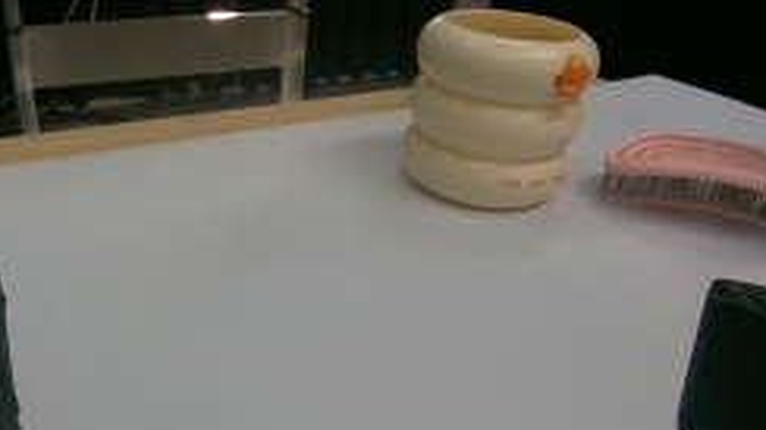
Prompt: If this image had been mistakenly mirrored left-to-right, on which side of the cup would the hairbrush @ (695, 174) appear, left or right?
Response: left

Prompt: To line the hairbrush up vertically with the cup in the picture, must the hairbrush slide to the left?
Response: yes

